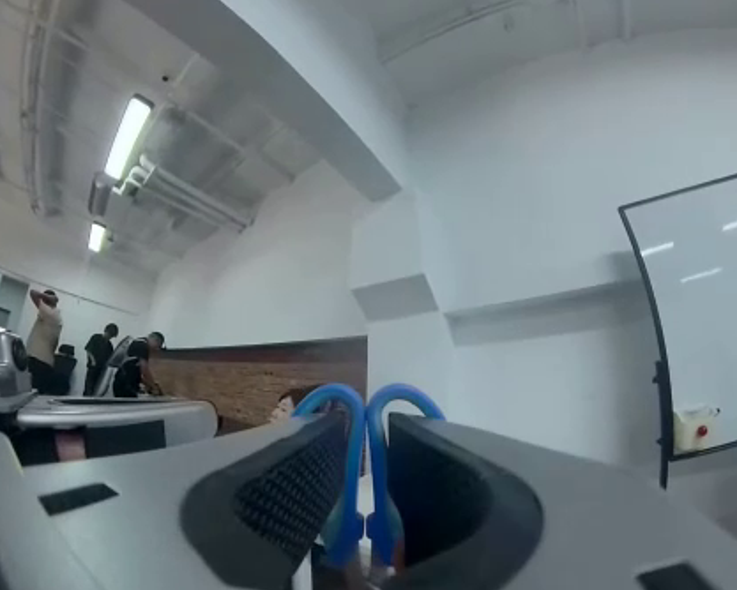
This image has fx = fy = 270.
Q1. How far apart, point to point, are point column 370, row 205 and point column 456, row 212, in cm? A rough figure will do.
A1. Approximately 49 centimeters.

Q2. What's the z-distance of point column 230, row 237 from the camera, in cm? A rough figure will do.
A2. It's 308 centimeters away.

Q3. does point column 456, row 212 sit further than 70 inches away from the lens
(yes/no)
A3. no

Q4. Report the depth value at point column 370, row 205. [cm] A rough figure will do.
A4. Estimated at 149 centimeters.

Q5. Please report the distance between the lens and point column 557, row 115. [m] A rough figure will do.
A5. Estimated at 1.15 meters.

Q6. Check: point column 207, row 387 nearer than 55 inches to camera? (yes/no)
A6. no

